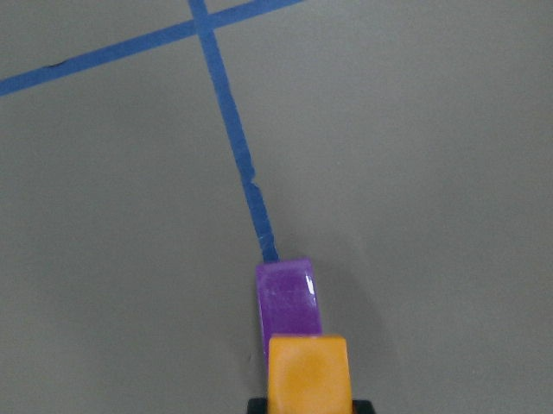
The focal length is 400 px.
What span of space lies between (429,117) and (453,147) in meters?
0.023

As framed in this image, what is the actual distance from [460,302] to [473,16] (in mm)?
172

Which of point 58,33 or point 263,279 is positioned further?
point 58,33

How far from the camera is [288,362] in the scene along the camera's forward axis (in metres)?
0.157

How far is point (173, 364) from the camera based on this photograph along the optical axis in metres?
0.238

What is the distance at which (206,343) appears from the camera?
0.779ft

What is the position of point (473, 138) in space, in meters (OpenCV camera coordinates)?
(0.117, -0.040, 0.239)

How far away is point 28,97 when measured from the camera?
0.250m

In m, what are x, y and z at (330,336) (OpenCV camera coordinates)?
(0.022, 0.053, 0.162)

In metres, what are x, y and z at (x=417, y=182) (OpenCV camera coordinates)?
(0.084, -0.014, 0.238)

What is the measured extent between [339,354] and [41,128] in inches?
8.73

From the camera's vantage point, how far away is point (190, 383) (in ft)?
0.776

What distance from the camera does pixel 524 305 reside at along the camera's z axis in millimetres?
232

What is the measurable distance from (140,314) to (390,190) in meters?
0.167

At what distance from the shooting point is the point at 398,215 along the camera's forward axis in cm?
23.8

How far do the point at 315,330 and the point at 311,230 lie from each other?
59 mm

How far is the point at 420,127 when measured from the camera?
24.0 centimetres

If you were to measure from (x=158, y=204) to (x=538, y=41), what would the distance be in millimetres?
251

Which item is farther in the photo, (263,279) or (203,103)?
(203,103)

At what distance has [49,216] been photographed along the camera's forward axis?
24.6 cm

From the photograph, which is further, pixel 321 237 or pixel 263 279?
pixel 321 237
